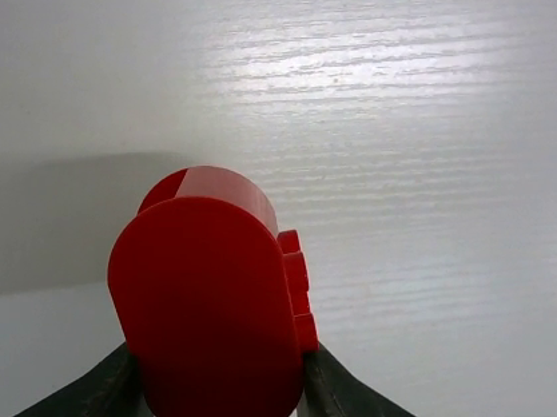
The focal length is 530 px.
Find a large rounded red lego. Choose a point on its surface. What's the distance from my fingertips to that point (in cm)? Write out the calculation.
Where the fingertips would meet: pixel (225, 346), depth ~ 14.9 cm
Large rounded red lego: pixel (207, 284), depth ~ 11.5 cm
Forward = object depth - fingertip depth = 11.5 - 14.9 = -3.4 cm
Right of the fingertips ~ -0.2 cm
Down from the fingertips ~ -1.8 cm
Straight-line distance = sqrt(forward**2 + right**2 + down**2) = sqrt((-3.4)**2 + (-0.2)**2 + (-1.8)**2) = 3.9 cm
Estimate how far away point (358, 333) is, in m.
0.195
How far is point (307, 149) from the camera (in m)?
0.166
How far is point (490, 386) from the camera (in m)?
0.216
